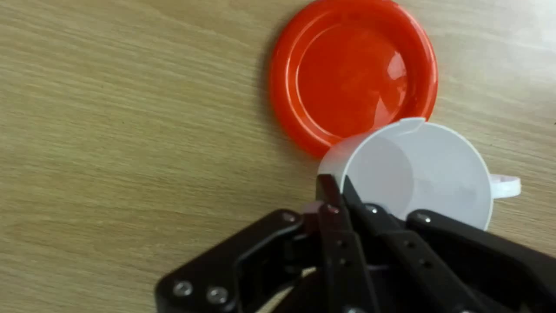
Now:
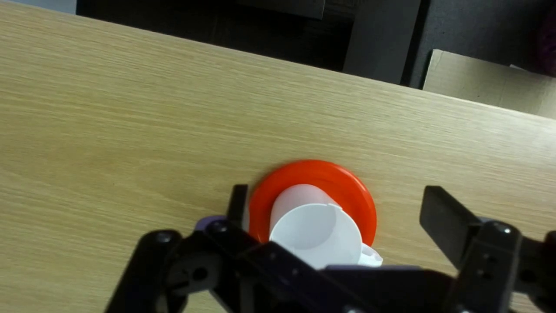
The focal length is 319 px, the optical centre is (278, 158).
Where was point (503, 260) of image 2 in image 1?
on the gripper
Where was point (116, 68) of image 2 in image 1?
out of view
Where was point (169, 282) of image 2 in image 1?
on the gripper
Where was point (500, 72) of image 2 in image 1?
out of view
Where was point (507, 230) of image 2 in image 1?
on the gripper
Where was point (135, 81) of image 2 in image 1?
out of view
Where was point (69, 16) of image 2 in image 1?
out of view
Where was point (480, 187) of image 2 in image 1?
out of view
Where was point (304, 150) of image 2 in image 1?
out of view
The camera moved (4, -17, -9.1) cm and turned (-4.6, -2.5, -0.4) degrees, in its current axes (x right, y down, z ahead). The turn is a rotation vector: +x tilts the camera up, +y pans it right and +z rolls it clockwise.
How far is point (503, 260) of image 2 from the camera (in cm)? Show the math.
In image 1: it moves with the camera, so can't triangulate
Depth by eye: about 9.0 cm
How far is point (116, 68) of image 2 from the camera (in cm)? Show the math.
In image 1: out of view, so can't triangulate
Depth by eye: about 30.8 cm
